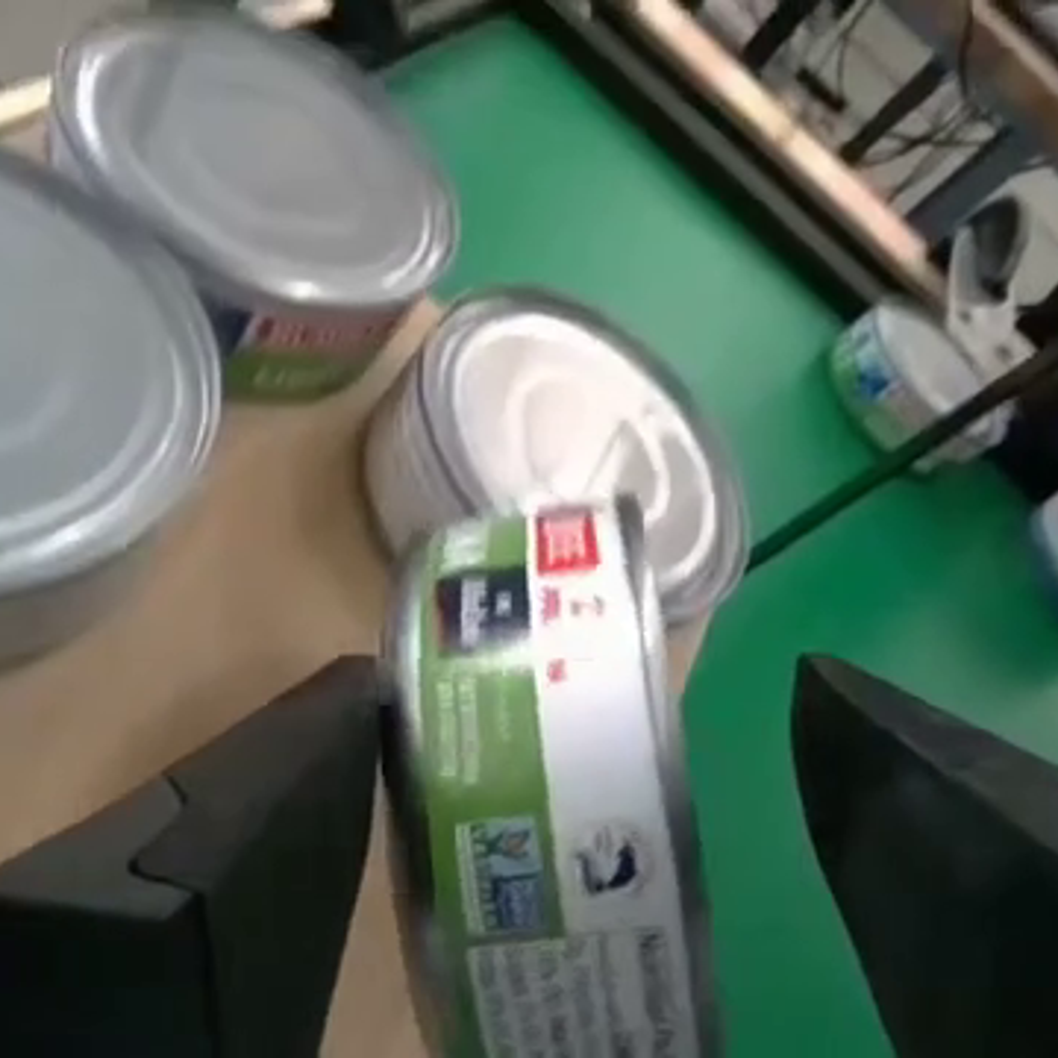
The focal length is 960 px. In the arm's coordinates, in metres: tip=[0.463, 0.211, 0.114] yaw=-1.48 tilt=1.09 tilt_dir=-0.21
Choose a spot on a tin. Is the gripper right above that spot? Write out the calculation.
Tin: pixel (548, 771)
Going straight down, the gripper lands at: (597, 703)
Error right in the picture ≈ -0.013 m
Error up in the picture ≈ -0.015 m
Picture right, in the arm's axes = (cos(yaw), sin(yaw)) = (cos(-1.48), sin(-1.48)) = (0.091, -0.996)
Picture up, in the arm's axes = (-sin(yaw), cos(yaw)) = (0.996, 0.091)
Move = error right × picture right + error up × picture up = -0.013 × (0.091, -0.996) + (-0.015) × (0.996, 0.091) = (-0.016, 0.012) m
Goal = tip + move = (0.463, 0.211) + (-0.016, 0.012) = (0.447, 0.223) m
Distance to move = √((-0.016)² + 0.012²) = 0.02000 m
Lined up (within 0.02 m)? 0.02000 ≥ 0.02, so no
